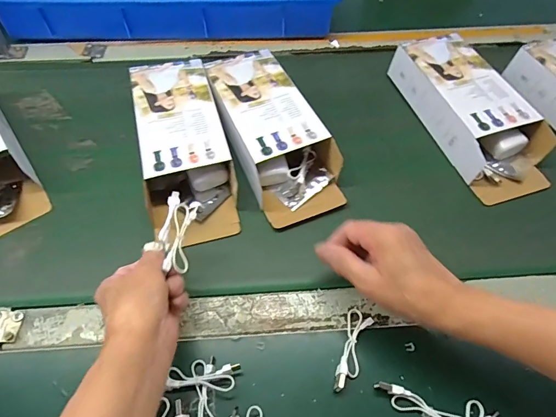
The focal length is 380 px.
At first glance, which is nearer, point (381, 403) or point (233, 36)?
point (381, 403)

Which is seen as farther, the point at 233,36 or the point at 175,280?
the point at 233,36

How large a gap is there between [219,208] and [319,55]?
33.3 centimetres

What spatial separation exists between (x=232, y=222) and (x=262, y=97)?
164 millimetres

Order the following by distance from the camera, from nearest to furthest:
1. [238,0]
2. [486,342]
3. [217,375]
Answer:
[486,342], [217,375], [238,0]

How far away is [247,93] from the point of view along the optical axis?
1.609ft

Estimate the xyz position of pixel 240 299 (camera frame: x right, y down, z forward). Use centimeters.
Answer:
(-3.8, 9.2, 38.8)

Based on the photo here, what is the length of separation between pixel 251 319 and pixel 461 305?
0.190 metres

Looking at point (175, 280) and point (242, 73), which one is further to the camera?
point (242, 73)

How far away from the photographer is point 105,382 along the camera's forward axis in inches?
9.61

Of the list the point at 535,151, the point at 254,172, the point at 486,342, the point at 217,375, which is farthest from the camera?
the point at 535,151

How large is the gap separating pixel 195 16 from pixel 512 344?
0.582m

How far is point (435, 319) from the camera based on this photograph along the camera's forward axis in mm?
291

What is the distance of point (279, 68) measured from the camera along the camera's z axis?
0.515m

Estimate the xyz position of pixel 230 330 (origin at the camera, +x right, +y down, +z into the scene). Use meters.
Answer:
(-0.046, 0.118, 0.371)

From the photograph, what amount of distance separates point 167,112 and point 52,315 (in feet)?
0.840

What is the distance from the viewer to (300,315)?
38.1 cm

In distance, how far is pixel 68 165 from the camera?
488 mm

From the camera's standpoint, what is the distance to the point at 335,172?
0.459m

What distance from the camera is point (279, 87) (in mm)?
491

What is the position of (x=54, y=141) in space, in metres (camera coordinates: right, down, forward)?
(-0.297, -0.089, 0.510)

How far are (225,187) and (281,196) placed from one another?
0.070m

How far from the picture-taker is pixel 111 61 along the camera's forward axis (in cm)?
60.2
